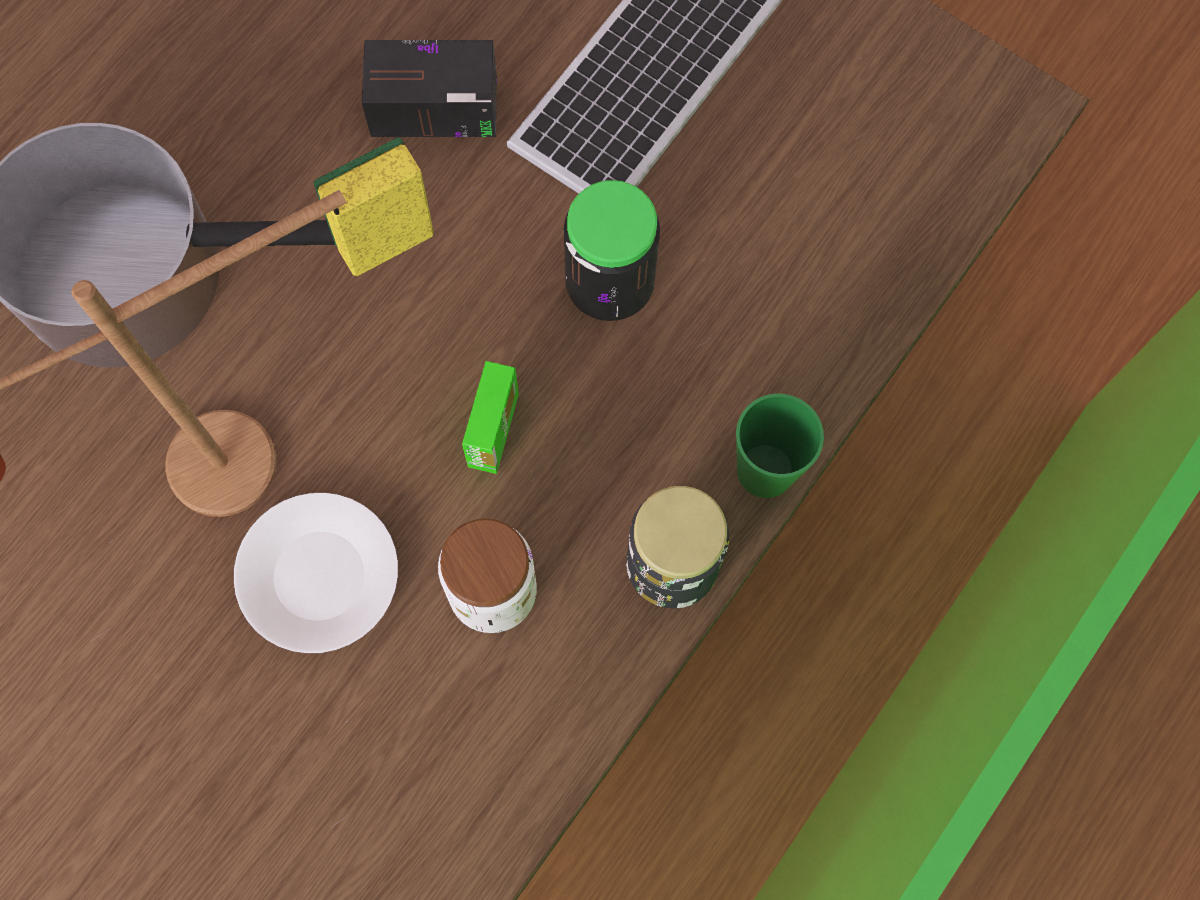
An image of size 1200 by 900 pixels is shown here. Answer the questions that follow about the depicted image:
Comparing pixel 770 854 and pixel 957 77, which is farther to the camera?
pixel 770 854

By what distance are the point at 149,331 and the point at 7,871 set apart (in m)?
0.490

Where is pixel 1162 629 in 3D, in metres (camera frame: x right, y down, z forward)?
(0.739, 0.236, 2.019)

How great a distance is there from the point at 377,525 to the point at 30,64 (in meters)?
0.612

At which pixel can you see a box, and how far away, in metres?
(430, 88), 1.474 metres

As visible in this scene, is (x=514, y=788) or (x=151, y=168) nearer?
(x=514, y=788)

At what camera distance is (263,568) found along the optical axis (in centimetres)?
139.7

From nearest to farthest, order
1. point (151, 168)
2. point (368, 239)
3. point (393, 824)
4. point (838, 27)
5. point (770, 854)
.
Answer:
1. point (368, 239)
2. point (393, 824)
3. point (151, 168)
4. point (838, 27)
5. point (770, 854)

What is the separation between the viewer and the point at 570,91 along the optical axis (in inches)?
60.35

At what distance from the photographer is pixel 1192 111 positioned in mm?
2242

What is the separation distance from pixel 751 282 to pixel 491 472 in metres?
0.315

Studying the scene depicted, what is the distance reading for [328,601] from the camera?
139.4cm

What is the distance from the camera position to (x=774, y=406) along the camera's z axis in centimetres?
136.1

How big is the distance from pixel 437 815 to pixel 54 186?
27.61 inches

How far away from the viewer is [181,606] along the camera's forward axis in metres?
1.395

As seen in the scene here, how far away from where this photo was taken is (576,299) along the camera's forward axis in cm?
146.0

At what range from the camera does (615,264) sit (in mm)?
1355

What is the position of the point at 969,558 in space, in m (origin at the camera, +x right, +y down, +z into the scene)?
(0.492, 0.144, 2.045)
